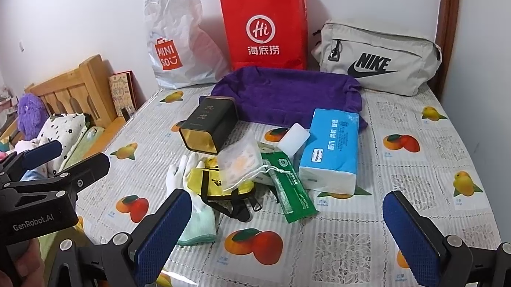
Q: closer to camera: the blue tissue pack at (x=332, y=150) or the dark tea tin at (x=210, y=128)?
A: The nearer one is the blue tissue pack.
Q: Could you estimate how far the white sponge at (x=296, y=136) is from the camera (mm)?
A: Approximately 357mm.
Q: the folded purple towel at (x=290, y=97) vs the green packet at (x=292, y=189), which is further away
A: Farther: the folded purple towel
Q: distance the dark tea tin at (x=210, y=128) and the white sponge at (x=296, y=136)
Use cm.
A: It comes to 16.6cm.
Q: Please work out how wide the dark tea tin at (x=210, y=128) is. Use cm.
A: roughly 9.2cm
